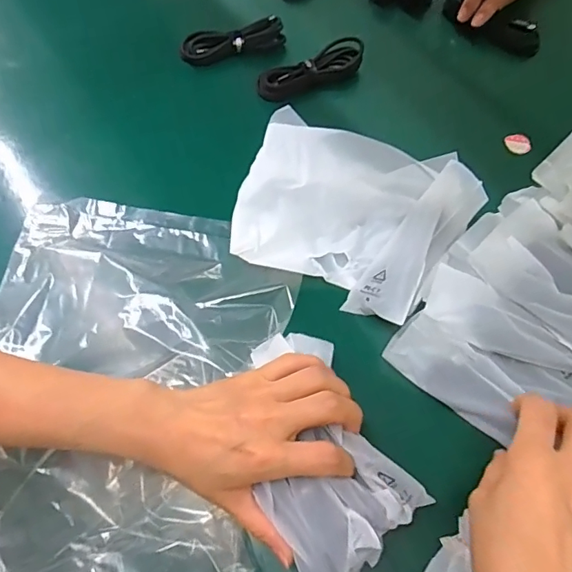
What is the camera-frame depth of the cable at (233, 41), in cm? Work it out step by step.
Edge pixels: (180, 53), (282, 31)
True size across the line of sight ~ 11.3 cm
Size in the image = sqrt((282 - 180)**2 + (53 - 31)**2) = 104 px
Focal length ~ 490 px
Depth = focal length * true size / size in the image = 490 * 11.3 / 104 = 53.2 cm
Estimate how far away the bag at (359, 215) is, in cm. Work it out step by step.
Edge pixels: (250, 166), (445, 252)
True size across the line of sight ~ 18.0 cm
Size in the image = sqrt((445 - 250)**2 + (252 - 166)**2) = 213 px
Depth = focal length * true size / size in the image = 490 * 18.0 / 213 = 41.4 cm
